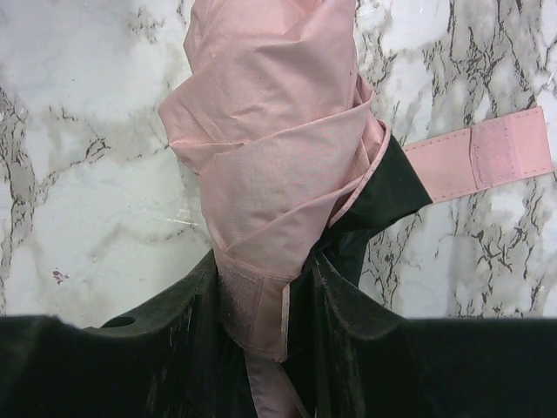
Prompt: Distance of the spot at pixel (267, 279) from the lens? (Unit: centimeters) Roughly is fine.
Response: 11 centimeters

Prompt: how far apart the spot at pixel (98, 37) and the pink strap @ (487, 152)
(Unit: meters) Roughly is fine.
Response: 0.19 meters

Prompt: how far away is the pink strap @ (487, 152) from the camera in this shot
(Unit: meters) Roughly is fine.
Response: 0.15 meters

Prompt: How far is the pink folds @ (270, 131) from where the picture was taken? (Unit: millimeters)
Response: 101 millimeters

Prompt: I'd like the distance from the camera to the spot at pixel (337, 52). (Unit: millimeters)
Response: 96 millimeters

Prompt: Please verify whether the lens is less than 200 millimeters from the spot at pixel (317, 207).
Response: Yes

